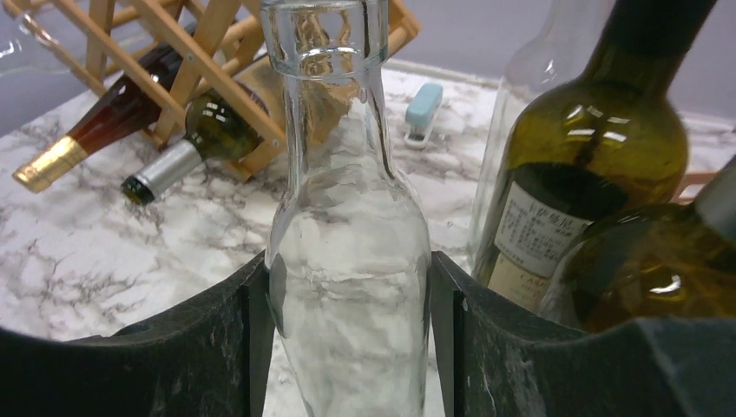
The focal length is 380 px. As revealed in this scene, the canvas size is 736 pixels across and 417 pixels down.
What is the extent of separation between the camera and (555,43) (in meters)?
0.200

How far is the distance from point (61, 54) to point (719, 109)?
82.9cm

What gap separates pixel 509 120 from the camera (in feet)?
0.746

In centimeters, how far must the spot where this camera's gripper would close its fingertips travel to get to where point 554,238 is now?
9.0

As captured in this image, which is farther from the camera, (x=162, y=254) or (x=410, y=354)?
(x=162, y=254)

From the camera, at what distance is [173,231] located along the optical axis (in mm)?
400

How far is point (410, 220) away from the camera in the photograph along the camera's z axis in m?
0.116

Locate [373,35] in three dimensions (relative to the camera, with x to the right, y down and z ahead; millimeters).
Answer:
(1, -42, 90)

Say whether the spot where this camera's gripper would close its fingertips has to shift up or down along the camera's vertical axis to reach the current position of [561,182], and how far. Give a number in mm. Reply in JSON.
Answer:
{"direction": "up", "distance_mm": 31}

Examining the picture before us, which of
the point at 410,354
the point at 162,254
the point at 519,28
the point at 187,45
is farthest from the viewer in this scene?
the point at 519,28

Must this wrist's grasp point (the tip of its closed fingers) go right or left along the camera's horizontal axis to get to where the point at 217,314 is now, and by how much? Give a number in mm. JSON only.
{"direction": "left", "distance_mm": 29}

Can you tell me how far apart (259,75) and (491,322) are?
380mm

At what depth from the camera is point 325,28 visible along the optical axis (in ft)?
0.280

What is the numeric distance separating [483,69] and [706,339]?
63.1 cm

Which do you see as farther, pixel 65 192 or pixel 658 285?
pixel 65 192

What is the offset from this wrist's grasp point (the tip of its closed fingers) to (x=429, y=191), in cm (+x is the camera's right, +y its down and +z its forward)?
(7.1, -4.1, 27.3)

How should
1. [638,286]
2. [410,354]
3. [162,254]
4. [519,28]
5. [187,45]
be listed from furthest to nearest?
1. [519,28]
2. [162,254]
3. [187,45]
4. [410,354]
5. [638,286]

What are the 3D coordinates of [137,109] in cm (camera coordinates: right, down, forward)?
(-27.3, -11.9, 43.7)

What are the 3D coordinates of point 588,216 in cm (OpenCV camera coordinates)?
(9.0, 0.2, 15.4)

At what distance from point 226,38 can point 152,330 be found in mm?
350

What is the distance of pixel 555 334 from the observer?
65 millimetres

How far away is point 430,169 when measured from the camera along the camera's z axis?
447 mm

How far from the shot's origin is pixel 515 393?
0.192ft

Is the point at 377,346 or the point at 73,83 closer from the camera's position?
the point at 377,346

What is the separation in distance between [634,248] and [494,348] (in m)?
0.076

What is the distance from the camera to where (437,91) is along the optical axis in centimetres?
49.4
